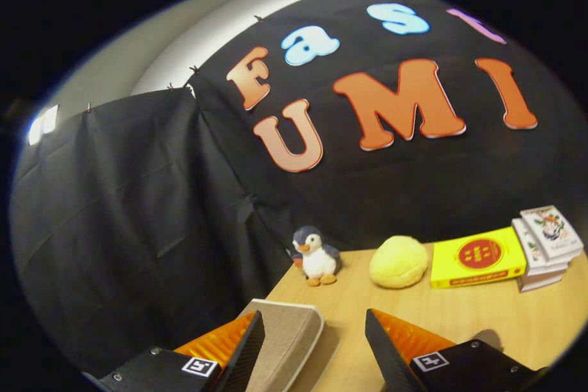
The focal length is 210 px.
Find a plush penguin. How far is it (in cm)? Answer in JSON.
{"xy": [316, 255], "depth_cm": 70.4}
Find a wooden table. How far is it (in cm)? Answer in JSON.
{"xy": [473, 315], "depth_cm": 35.1}
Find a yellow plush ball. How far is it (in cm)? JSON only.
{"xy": [398, 261], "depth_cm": 53.4}
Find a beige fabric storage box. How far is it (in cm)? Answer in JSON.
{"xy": [286, 344], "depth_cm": 32.0}
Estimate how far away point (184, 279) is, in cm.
79.3
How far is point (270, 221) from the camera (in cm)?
115.4
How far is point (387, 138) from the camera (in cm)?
61.7
